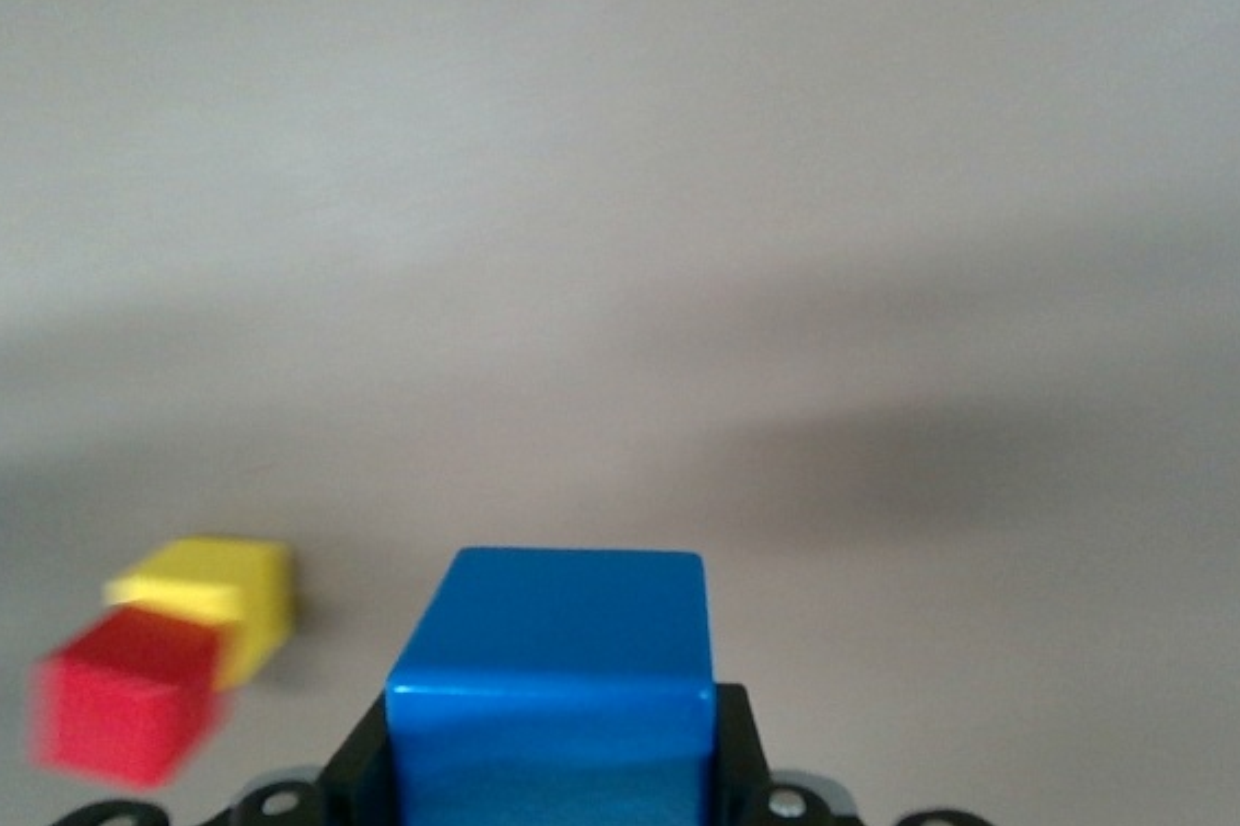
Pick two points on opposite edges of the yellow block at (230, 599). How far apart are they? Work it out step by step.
True size ≈ 7.0 cm
Endpoints: (163, 547), (284, 641)
Size in the image = √((284 - 163)² + (641 - 547)²) = 153 px
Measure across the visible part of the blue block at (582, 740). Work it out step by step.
True size ≈ 4.7 cm
Endpoints: (392, 737), (709, 743)
Size in the image = √((709 - 392)² + (743 - 737)²) = 317 px
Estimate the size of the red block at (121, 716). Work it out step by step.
True size ≈ 6.6 cm
Endpoints: (106, 778), (148, 612)
Size in the image = √((148 - 106)² + (778 - 612)²) = 171 px
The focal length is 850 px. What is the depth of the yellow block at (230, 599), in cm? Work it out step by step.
Distance = focal length · true size / size in the image = 850 · 7.0 / 153 = 38.9 cm
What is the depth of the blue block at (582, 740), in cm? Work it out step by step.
Distance = focal length · true size / size in the image = 850 · 4.7 / 317 = 12.6 cm
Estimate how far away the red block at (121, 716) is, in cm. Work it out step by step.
Distance = focal length · true size / size in the image = 850 · 6.6 / 171 = 32.8 cm
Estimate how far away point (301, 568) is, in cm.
40.2
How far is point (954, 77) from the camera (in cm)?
32.6
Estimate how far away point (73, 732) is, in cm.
33.0
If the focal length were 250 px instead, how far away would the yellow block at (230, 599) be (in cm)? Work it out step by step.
Distance = focal length · true size / size in the image = 250 · 7.0 / 153 = 11.4 cm
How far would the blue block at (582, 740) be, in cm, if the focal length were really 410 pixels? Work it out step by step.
Distance = focal length · true size / size in the image = 410 · 4.7 / 317 = 6.1 cm
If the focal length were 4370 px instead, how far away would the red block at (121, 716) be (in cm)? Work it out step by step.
Distance = focal length · true size / size in the image = 4370 · 6.6 / 171 = 168.7 cm
